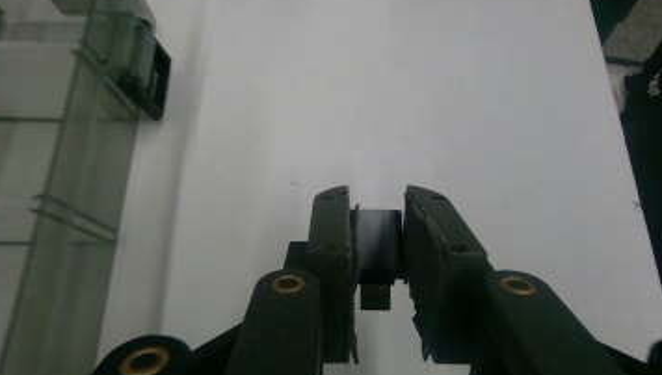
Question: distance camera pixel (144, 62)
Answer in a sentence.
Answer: Pixel (144, 62) has a depth from the camera of 0.140m.

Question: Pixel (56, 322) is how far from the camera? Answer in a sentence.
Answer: Pixel (56, 322) sits 0.106m from the camera.

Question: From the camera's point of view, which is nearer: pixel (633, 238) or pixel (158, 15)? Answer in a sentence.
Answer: Depth-wise, of pixel (633, 238) and pixel (158, 15), the nearer is pixel (633, 238).

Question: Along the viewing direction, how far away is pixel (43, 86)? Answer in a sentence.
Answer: Pixel (43, 86) is at a depth of 0.138m.

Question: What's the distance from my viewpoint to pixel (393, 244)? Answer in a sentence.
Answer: The camera sees pixel (393, 244) at a depth of 0.090m.

